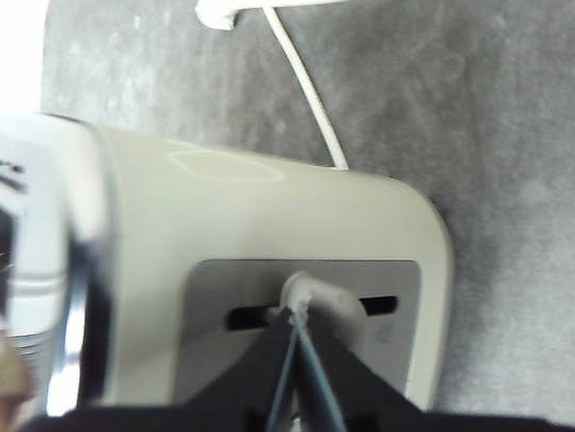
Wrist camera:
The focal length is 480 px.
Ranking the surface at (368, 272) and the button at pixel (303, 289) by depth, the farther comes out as the surface at (368, 272).
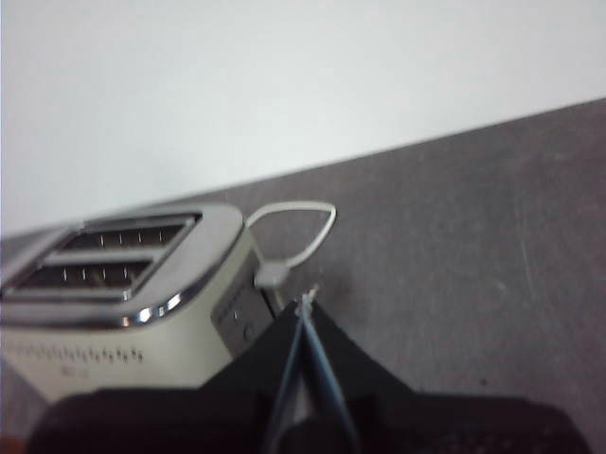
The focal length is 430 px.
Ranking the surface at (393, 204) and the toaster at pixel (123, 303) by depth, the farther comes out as the surface at (393, 204).
